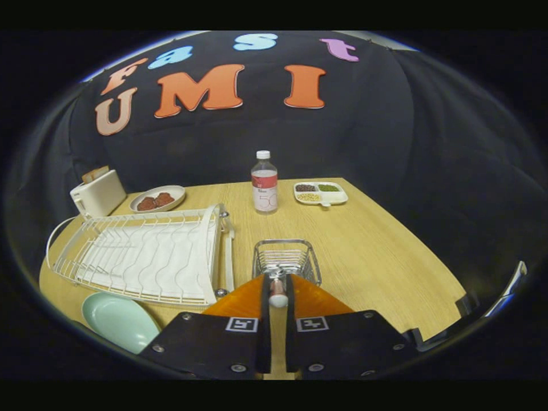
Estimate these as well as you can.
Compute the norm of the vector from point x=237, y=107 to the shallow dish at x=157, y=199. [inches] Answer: 18.2
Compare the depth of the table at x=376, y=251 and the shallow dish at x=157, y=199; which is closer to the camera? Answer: table
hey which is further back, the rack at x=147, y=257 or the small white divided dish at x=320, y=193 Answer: small white divided dish
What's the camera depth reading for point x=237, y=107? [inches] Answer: 23.1
